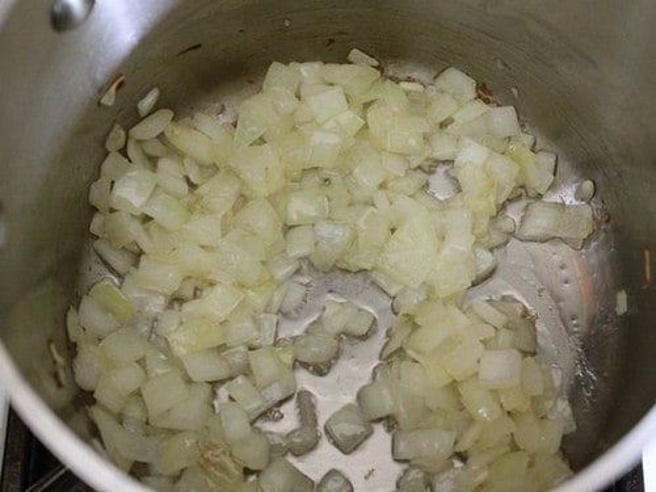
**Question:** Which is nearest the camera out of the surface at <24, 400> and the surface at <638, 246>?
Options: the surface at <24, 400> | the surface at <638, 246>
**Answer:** the surface at <24, 400>

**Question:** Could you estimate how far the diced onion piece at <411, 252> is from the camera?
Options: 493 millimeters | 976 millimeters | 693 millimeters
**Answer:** 493 millimeters

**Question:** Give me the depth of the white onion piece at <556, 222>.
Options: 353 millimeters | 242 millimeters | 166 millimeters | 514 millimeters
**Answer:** 514 millimeters

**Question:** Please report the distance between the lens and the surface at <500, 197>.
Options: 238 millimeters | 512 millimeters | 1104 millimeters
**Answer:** 512 millimeters

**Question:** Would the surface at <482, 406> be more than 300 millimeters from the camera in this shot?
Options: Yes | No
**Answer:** Yes

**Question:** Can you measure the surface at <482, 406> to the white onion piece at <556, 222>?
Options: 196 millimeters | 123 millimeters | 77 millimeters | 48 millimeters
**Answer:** 77 millimeters

